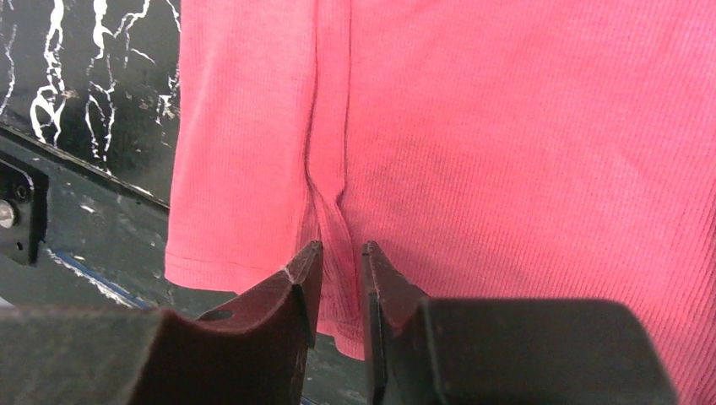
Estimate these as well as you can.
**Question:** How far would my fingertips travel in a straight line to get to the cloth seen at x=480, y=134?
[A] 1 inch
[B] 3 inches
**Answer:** [B] 3 inches

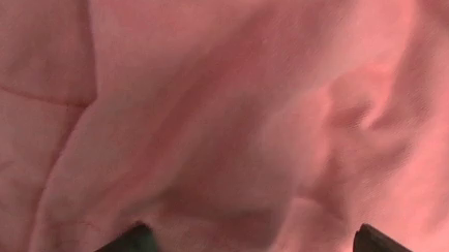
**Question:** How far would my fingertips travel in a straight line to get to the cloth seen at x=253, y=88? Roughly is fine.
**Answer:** 2 inches

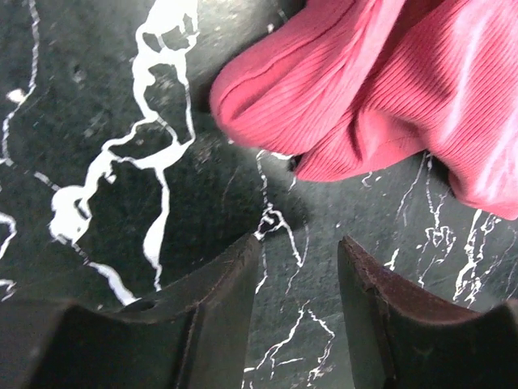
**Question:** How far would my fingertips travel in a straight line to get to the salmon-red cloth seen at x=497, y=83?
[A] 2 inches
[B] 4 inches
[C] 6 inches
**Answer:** [B] 4 inches

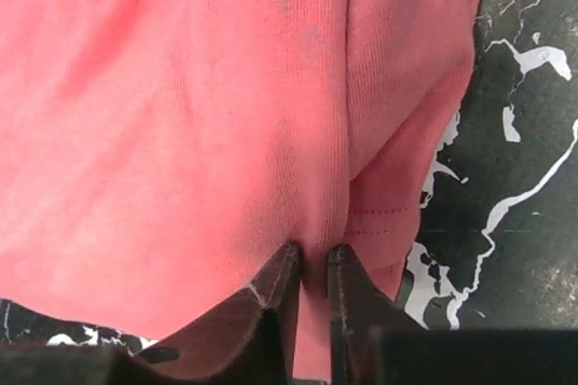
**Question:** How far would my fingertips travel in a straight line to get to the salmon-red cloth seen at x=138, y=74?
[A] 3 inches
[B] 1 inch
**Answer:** [A] 3 inches

